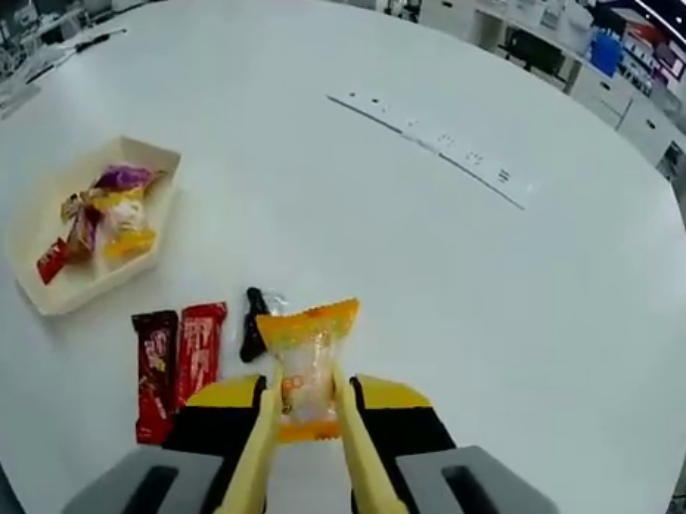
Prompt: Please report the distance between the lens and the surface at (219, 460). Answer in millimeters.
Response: Looks like 56 millimeters.

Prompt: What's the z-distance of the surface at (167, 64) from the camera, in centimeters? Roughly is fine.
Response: It's 47 centimeters away.

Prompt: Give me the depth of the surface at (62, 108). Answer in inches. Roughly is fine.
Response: The surface at (62, 108) sits about 15 inches away.

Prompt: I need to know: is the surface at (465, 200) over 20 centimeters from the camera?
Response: yes

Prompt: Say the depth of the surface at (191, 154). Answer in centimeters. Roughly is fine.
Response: Somewhere near 31 centimeters.

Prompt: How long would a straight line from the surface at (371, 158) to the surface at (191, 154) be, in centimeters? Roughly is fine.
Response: Close to 20 centimeters.

